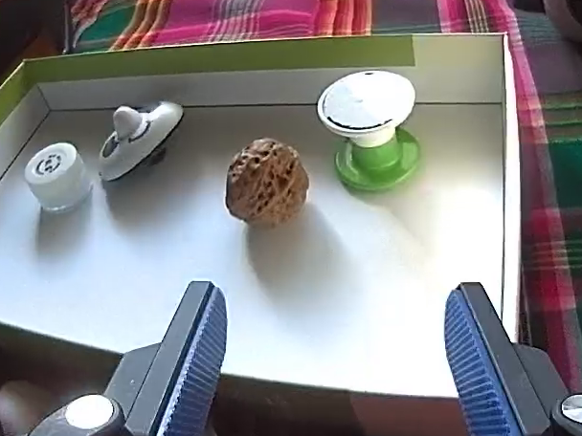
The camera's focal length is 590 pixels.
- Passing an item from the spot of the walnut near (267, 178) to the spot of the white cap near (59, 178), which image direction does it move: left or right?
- Left.
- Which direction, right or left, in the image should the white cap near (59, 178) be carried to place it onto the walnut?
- Right.
